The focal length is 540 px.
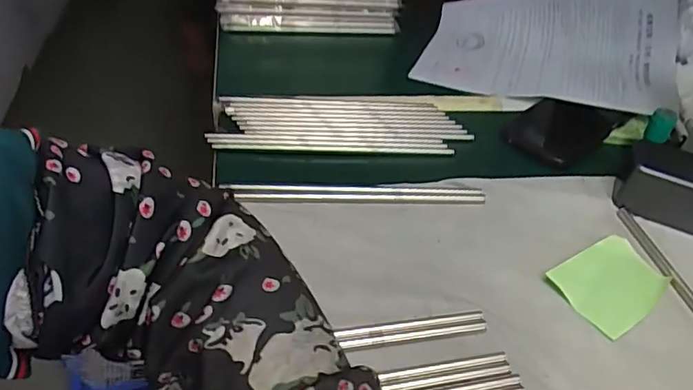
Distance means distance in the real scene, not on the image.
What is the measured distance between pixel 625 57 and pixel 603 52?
27 millimetres

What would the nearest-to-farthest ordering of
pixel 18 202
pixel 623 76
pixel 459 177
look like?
pixel 18 202 → pixel 459 177 → pixel 623 76

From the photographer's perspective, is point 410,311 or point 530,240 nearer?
point 410,311

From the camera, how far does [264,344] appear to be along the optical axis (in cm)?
21.5

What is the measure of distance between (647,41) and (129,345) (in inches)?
27.35

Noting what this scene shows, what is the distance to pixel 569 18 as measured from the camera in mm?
703

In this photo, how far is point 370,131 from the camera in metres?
0.533

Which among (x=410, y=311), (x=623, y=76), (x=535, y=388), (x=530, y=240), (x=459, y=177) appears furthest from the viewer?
(x=623, y=76)

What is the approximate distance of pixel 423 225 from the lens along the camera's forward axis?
1.474 feet

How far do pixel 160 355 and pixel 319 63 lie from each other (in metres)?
0.602

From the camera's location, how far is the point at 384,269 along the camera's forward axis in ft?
1.324

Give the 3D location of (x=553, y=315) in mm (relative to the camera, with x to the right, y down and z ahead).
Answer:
(150, 87, 394)

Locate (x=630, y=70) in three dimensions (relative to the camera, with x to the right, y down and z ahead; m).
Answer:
(0.356, -0.156, 0.680)

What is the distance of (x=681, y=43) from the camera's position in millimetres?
671

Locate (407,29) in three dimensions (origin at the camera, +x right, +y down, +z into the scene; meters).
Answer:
(0.085, -0.229, 0.751)

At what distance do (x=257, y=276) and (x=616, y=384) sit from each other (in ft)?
0.857

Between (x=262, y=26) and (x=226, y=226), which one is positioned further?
(x=262, y=26)

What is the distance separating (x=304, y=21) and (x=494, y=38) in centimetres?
26.3

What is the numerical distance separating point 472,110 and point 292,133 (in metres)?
0.221

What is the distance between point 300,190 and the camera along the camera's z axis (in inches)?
18.34

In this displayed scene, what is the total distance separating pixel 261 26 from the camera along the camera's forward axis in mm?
702

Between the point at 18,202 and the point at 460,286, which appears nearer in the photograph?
the point at 18,202

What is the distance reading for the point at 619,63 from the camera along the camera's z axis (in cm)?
69.7
